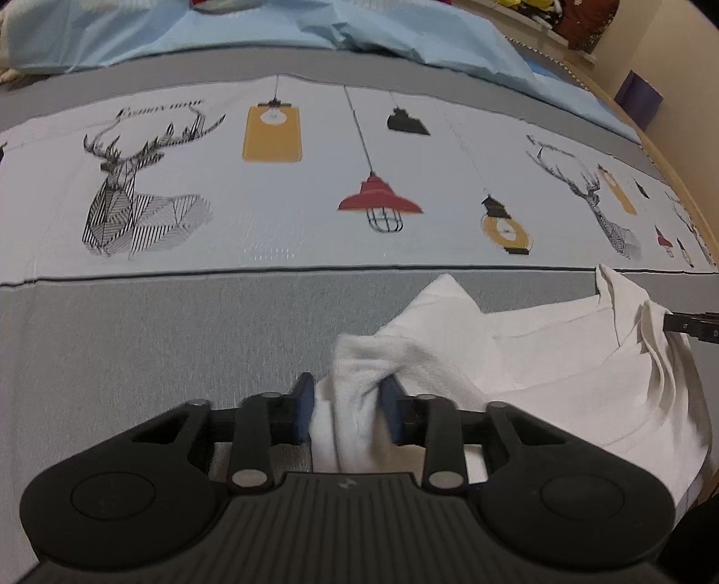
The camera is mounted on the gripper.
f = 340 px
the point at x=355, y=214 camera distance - 0.282 m
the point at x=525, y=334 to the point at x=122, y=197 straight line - 0.372 m
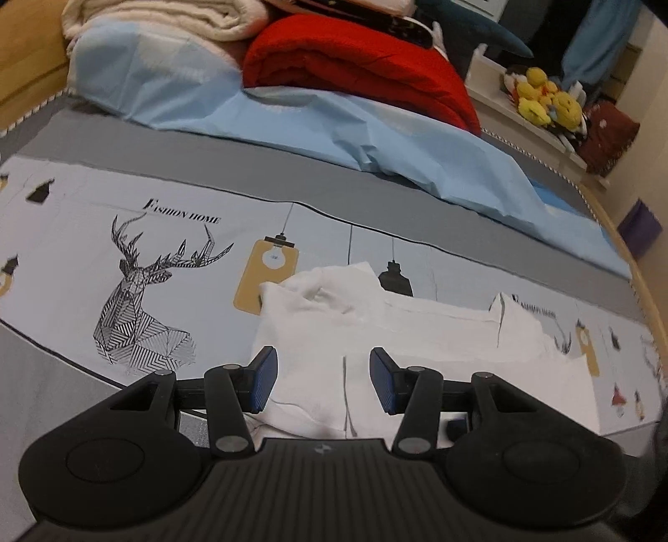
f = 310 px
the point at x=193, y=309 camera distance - 0.321 m
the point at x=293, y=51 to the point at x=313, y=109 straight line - 0.134 m
